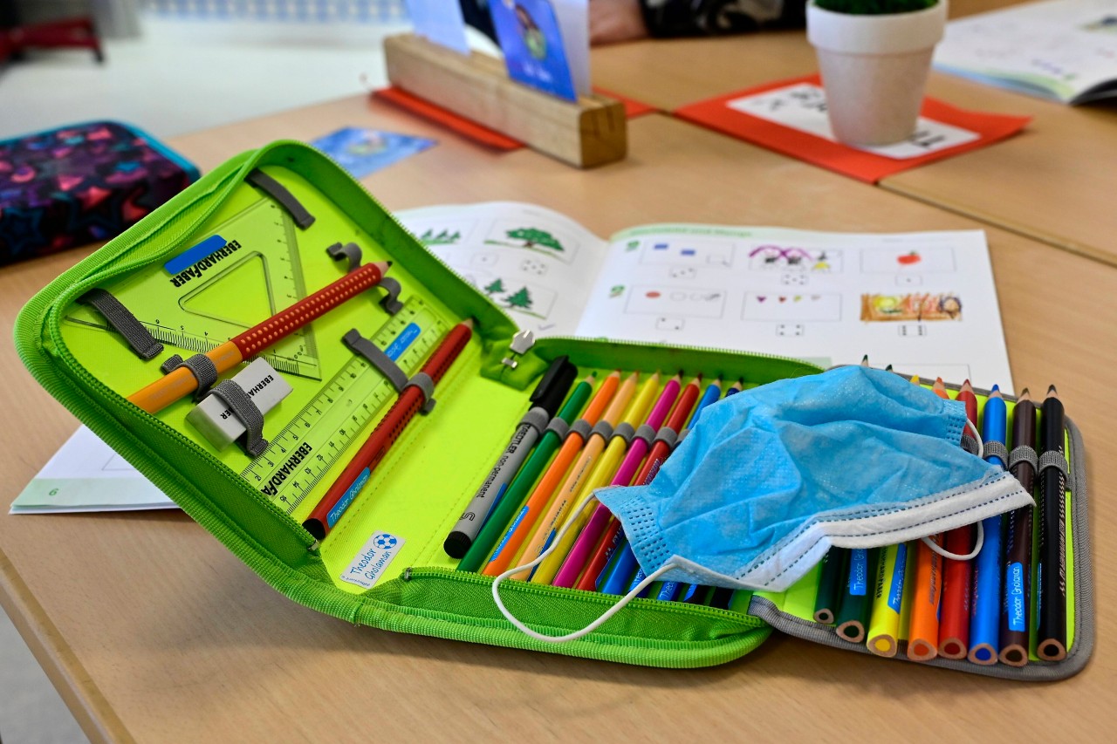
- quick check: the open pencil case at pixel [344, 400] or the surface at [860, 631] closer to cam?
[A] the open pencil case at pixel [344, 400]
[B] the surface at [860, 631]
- [B] the surface at [860, 631]
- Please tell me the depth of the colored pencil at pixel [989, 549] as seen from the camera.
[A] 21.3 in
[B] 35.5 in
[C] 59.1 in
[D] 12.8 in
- [A] 21.3 in
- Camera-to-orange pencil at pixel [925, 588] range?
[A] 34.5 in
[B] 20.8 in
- [B] 20.8 in
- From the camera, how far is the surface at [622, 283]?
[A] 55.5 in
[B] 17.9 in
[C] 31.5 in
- [C] 31.5 in
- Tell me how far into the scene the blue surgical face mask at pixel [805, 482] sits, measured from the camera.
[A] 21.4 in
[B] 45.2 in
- [A] 21.4 in
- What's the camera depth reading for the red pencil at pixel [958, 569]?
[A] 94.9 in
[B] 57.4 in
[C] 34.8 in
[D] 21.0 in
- [D] 21.0 in
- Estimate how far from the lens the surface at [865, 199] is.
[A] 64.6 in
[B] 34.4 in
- [B] 34.4 in
